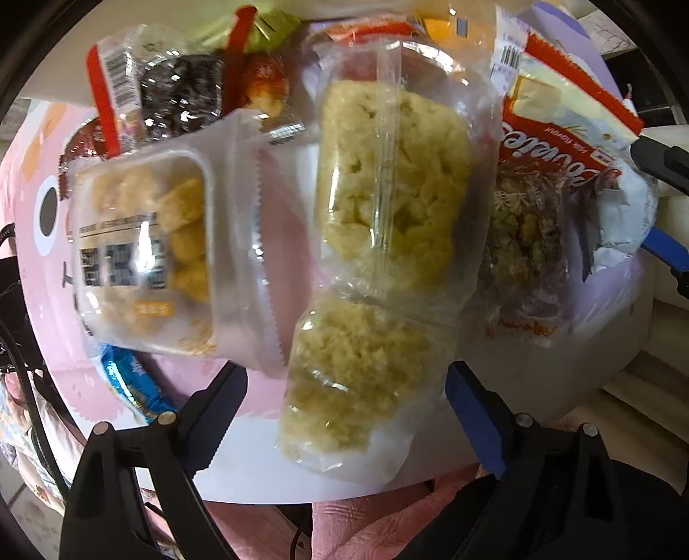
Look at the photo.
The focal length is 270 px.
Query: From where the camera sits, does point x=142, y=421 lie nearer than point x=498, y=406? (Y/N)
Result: N
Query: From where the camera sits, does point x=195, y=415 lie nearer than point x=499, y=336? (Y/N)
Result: Y
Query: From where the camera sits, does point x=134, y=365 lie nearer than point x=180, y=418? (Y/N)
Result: N
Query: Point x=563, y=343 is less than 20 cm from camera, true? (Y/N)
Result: Y
